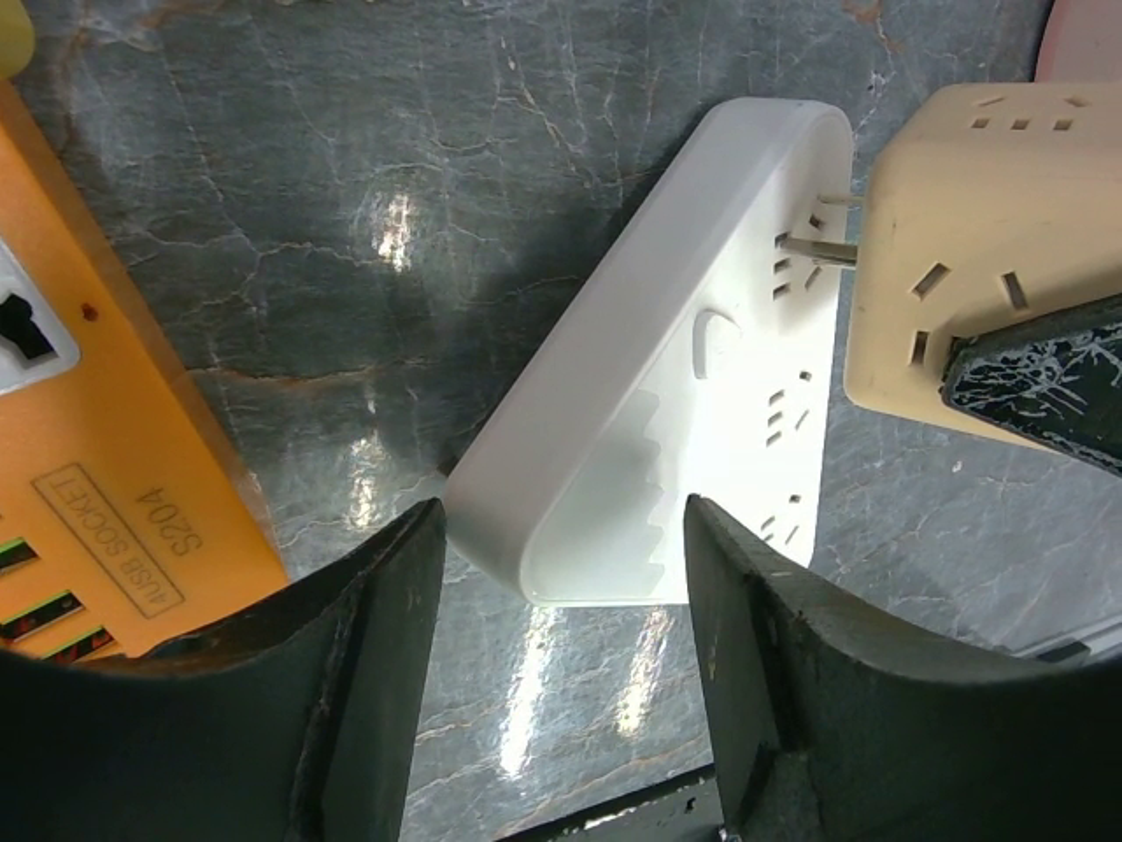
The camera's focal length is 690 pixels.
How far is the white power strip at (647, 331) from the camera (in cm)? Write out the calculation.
Actual size ≈ 10.1 cm
Edges: (620, 603), (664, 176)
Size in pixels = √((664 - 620)² + (603 - 176)²) = 429 px
Depth = focal length · actual size / size in pixels = 690 · 10.1 / 429 = 16.2 cm
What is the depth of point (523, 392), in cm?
15.3
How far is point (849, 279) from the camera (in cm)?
22.7
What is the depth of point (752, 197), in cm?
14.8
